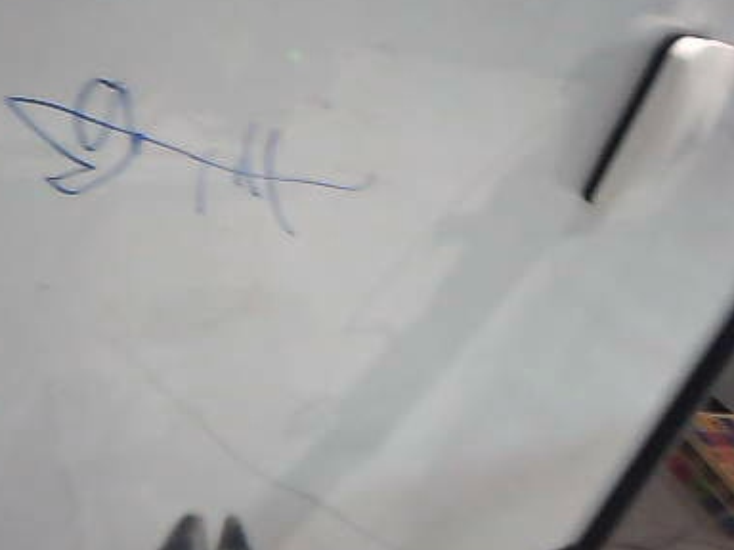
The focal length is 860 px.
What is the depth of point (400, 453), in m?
0.635
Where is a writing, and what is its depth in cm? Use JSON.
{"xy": [184, 153], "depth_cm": 39.3}
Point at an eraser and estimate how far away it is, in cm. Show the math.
Pixel: (664, 104)
Edge pixels: (625, 199), (712, 37)
Apparent size = sqrt((712 - 625)^2 + (199 - 37)^2) = 184 px
True size ≈ 11.5 cm
Distance = focal length * true size / apparent size = 860 * 11.5 / 184 = 53.8 cm
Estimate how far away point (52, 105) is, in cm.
34.7
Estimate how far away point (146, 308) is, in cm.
43.0
